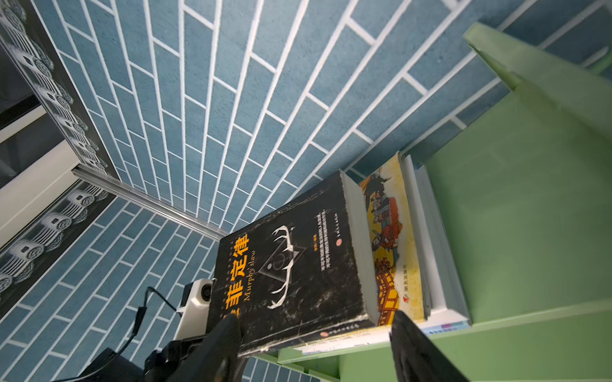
Could you estimate how far the spot at (393,57) is from the camera? A rough figure will do. Tell me briefly.
0.23 m or so.
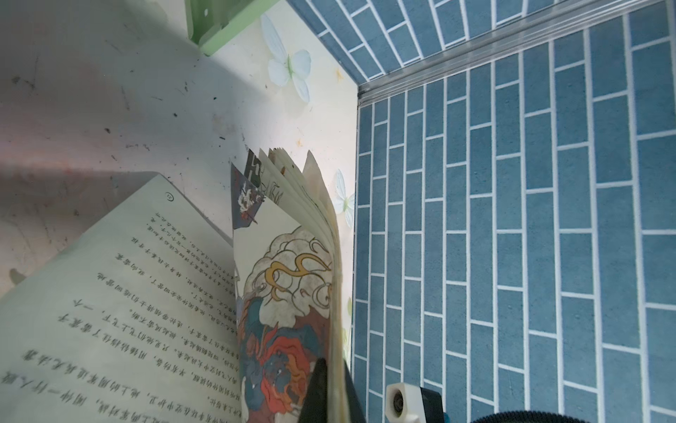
Could you estimate how far the spot at (524,318) is from the camera? A rough figure will do. Tell me briefly.
0.39 m or so.
